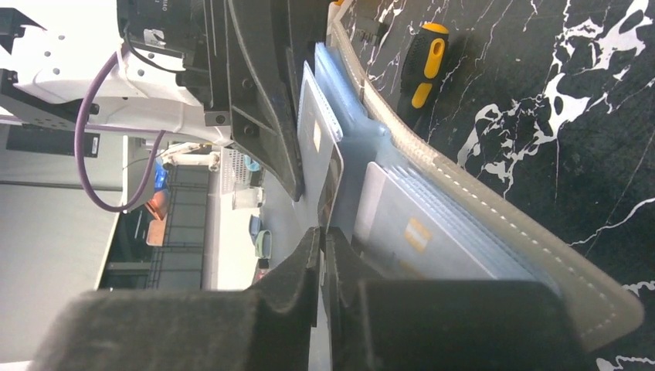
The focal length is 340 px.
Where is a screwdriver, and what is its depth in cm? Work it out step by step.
Pixel: (422, 66)
Endpoints: (402, 71), (436, 79)
Size in pixels = √((436 - 402)² + (79 - 71)²) = 35 px
Real size ≈ 2.8 cm
Depth = focal length · real size / size in pixels = 340 · 2.8 / 35 = 27.2 cm
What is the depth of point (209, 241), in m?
2.646
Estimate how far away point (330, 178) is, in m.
0.123
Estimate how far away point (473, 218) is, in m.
0.090
